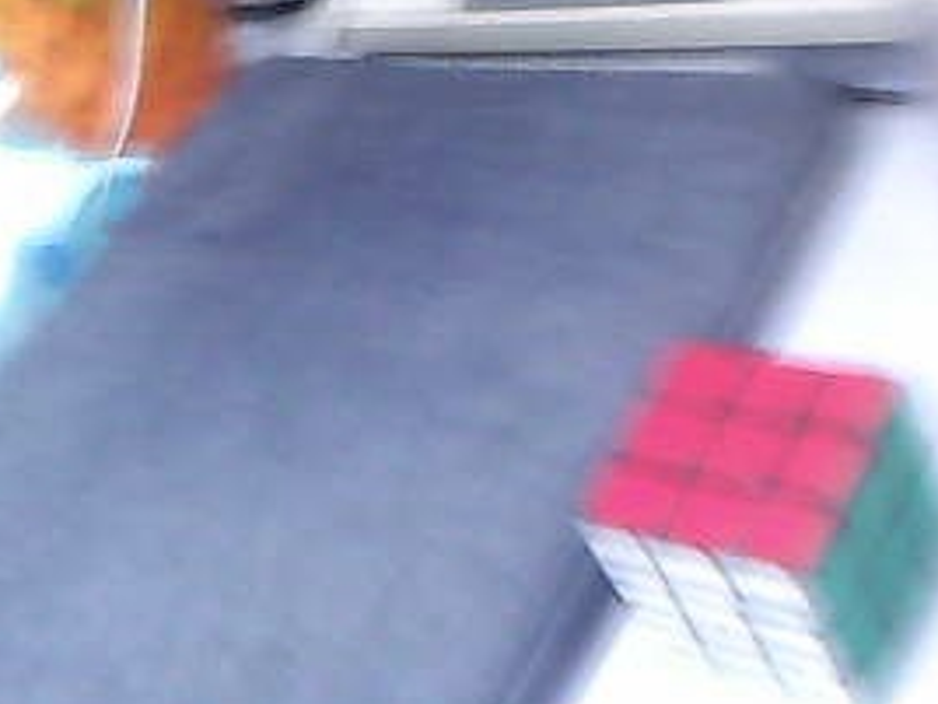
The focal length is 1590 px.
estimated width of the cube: 0.082 metres
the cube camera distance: 0.345 metres
